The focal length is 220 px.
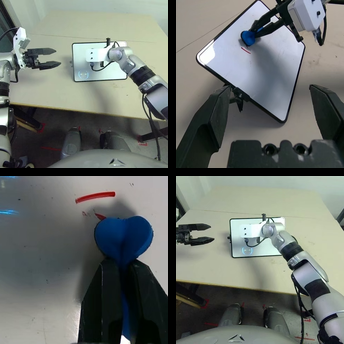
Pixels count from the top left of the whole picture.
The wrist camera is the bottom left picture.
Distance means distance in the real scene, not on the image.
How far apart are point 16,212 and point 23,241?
0.02 meters

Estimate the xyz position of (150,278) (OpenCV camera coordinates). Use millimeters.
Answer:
(31, 8, 98)

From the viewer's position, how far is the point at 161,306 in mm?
83

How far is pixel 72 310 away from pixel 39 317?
0.02 meters

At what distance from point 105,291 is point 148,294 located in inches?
0.71

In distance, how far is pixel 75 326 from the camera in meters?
0.15

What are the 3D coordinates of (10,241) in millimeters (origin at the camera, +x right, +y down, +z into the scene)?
(-40, -10, 121)

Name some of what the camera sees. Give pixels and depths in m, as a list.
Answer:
- eraser (123,240): 0.120 m

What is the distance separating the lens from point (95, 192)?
0.13 m

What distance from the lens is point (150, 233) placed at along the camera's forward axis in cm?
11.5

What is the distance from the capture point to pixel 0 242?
0.390 feet

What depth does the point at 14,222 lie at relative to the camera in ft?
0.39

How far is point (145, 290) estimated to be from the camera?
0.09 m

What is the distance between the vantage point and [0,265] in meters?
0.12

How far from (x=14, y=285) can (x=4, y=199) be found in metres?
0.05
